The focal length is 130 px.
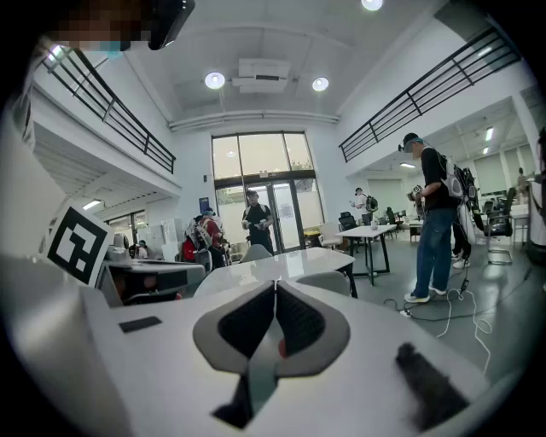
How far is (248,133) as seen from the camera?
4214mm

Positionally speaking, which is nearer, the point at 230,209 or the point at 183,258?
the point at 183,258

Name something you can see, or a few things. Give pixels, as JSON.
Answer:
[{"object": "desk", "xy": [273, 267]}]

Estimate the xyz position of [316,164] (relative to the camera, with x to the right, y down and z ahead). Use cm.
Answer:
(143.6, -196.1, 431.6)

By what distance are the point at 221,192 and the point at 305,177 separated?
9.636 ft

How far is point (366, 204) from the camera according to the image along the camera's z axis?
10.682 feet

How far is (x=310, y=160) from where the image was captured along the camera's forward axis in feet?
14.967

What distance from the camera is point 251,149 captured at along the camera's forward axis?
4180 mm

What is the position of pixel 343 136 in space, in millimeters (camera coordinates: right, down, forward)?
(2630, -3205, 4206)

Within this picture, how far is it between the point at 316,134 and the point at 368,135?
76.42 inches

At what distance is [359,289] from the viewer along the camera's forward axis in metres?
1.459

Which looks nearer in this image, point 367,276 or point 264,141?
point 367,276

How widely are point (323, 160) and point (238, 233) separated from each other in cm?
396.0

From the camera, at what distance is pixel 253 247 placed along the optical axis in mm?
1986

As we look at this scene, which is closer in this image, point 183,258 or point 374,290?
point 374,290

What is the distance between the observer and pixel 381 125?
2.564 m

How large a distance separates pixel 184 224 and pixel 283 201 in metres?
3.213

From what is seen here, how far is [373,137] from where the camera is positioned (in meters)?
2.953
